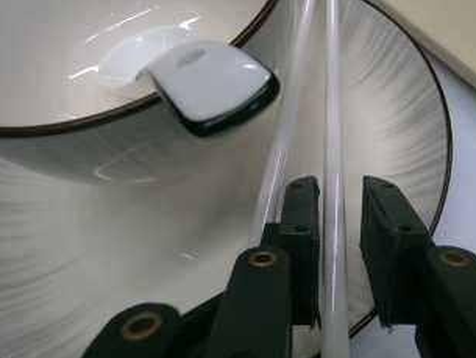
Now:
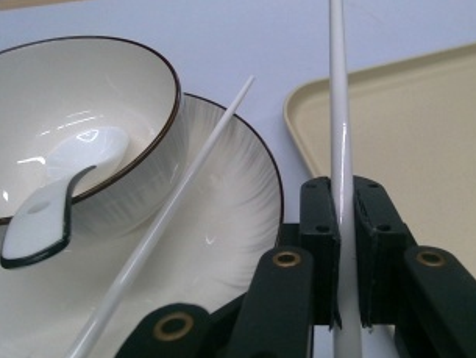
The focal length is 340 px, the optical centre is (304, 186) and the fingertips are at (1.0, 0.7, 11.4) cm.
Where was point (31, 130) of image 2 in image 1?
[74, 33]
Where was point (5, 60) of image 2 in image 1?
out of view
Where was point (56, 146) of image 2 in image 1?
[111, 51]
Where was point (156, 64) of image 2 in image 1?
out of view
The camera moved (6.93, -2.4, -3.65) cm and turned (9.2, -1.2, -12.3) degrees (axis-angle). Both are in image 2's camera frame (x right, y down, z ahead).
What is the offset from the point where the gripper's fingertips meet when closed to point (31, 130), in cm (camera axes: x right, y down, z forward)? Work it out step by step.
In image 1: (74, 33)
Lens distortion: small
Corrected for the turn = (74, 33) rotated by (-9.2, 1.2, 12.3) degrees = (128, 56)
Disparity in x = 128 - 31 = 97 px
Pixels from centre = 128 - 304 = -176 px
Depth = (focal length * move right - pixels from centre * move ahead) / disparity = (340 * 6.93 - (-176) * (-3.65)) / 97 = (2356.2 - 642.4) / 97 = 1713.8 / 97 = 17.7 cm
Right of the camera ≈ -14.4 cm
Down from the camera ≈ -2.9 cm
Offset = (right, down, depth) - fingertips = (-14.4, -2.9, 17.7) - (1.0, 0.7, 11.4) = (-15.4, -3.6, 6.3) cm
Would the fingertips close on that exact spot? no
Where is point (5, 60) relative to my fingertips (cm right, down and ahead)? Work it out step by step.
In image 1: out of view, so can't triangulate
Estimated depth ≈ 16.8 cm
Right of the camera = (x - centre x) * depth / focal length = (5 - 304) * 16.8 / 340 = -14.8 cm
Down from the camera = (y - centre y) * depth / focal length = (60 - 186) * 16.8 / 340 = -6.2 cm
Offset = (right, down, depth) - fingertips = (-14.8, -6.2, 16.8) - (1.0, 0.7, 11.4) = (-15.8, -6.9, 5.4) cm
Would the fingertips close on that exact spot? no
